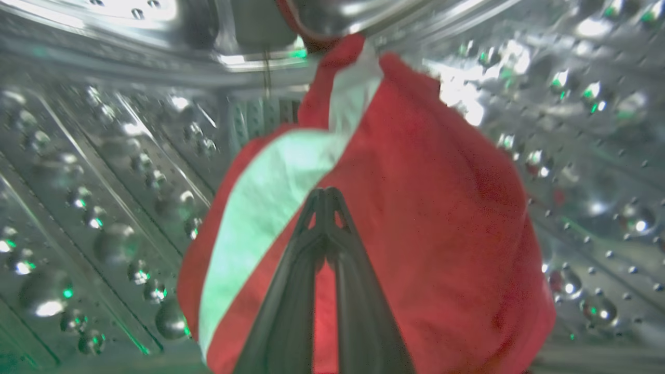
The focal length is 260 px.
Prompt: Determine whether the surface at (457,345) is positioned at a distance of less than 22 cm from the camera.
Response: yes

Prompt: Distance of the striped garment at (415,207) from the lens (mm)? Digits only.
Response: 134

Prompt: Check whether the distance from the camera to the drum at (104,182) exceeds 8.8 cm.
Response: yes

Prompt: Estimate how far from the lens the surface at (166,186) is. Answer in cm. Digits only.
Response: 19.6

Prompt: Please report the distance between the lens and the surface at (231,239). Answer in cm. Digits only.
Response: 14.0

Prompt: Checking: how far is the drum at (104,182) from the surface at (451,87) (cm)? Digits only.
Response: 26.6

